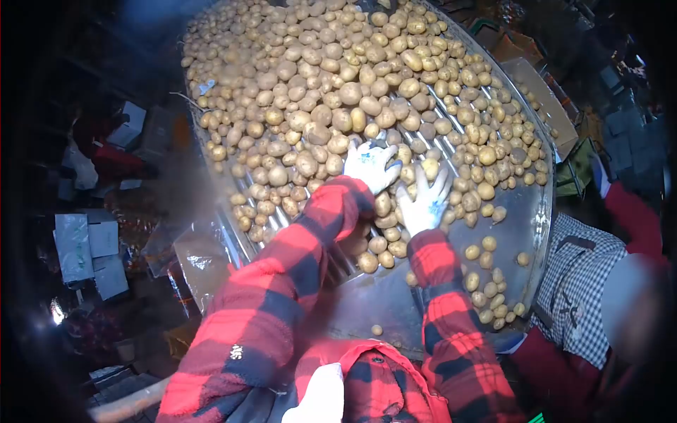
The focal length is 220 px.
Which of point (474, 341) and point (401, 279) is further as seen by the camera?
point (401, 279)

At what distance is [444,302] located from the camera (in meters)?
0.304

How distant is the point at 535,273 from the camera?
0.455 meters

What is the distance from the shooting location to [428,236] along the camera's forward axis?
38.6 cm

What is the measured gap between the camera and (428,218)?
427 millimetres

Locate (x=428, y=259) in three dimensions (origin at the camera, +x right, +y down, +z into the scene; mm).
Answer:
(149, 95, 364)

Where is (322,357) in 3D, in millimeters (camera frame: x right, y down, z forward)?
(-29, 187, 222)

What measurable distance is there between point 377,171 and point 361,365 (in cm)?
35.0

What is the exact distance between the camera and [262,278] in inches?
9.54

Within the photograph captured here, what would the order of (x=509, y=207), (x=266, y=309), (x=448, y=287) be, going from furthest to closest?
(x=509, y=207), (x=448, y=287), (x=266, y=309)

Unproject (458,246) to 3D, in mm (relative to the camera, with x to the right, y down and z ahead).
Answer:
(303, 104, 522)

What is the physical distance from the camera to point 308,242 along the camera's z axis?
302 millimetres

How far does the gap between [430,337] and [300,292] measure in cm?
21.6

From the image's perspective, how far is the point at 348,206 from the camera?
0.355 m

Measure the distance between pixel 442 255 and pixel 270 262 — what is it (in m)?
0.287

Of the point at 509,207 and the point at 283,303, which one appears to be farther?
the point at 509,207

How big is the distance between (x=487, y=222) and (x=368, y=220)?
33.7 cm

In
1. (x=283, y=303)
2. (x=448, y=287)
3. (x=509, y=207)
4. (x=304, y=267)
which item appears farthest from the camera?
(x=509, y=207)

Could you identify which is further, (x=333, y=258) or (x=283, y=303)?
(x=333, y=258)

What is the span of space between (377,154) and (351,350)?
364 millimetres

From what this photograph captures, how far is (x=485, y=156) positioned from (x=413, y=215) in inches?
10.36

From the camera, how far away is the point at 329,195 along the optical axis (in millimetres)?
356

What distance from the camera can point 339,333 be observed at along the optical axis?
52.6cm
